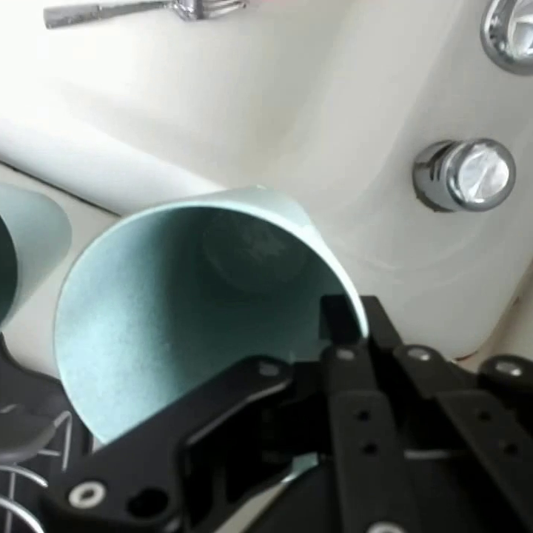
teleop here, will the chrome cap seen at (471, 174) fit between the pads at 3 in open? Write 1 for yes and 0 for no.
1
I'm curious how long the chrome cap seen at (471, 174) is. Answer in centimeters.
6.3 cm.
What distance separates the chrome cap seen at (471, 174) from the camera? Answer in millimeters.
298 mm.
